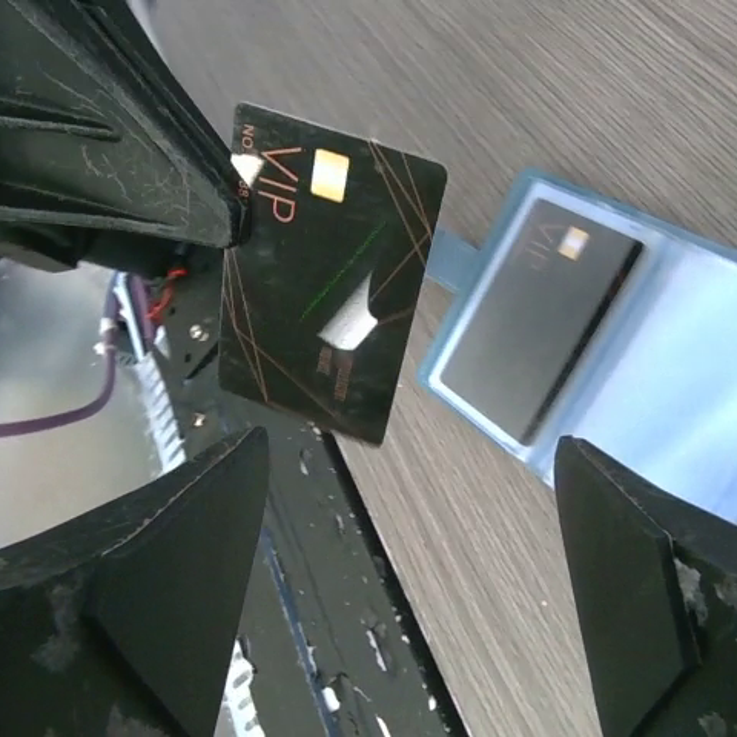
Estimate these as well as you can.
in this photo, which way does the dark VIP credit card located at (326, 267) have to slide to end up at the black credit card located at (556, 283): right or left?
right

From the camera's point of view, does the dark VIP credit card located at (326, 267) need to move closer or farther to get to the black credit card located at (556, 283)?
farther

